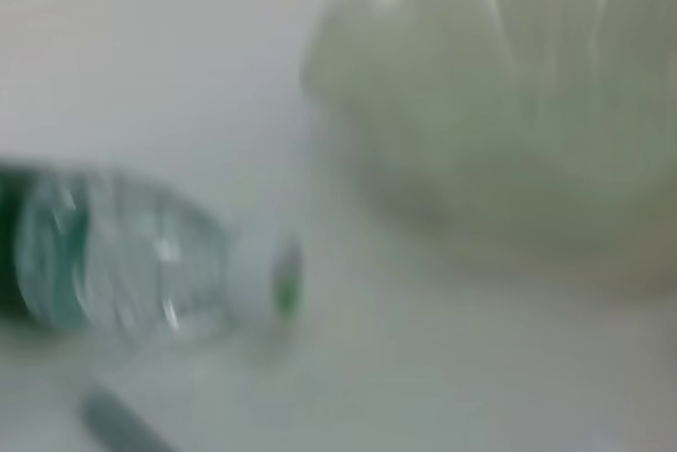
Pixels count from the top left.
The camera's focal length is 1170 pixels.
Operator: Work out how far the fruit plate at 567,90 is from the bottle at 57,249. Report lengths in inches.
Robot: Approximately 10.0 in.
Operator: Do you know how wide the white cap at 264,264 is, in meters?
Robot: Looks like 0.027 m.
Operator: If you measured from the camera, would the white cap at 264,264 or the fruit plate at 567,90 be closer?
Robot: The white cap is closer.
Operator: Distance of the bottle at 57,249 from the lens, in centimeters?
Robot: The depth is 42.3 cm.
